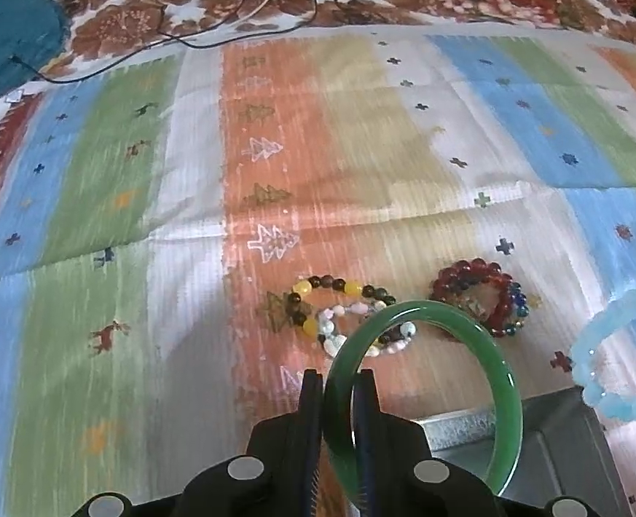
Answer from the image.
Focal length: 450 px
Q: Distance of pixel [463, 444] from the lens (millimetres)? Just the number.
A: 234
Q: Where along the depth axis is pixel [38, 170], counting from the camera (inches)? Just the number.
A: 18.0
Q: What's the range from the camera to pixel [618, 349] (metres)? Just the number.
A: 0.288
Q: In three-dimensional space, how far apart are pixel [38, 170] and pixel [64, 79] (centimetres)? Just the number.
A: 25.8
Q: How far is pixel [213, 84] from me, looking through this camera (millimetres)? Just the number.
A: 539
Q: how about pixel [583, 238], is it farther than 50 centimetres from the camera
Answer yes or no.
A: No.
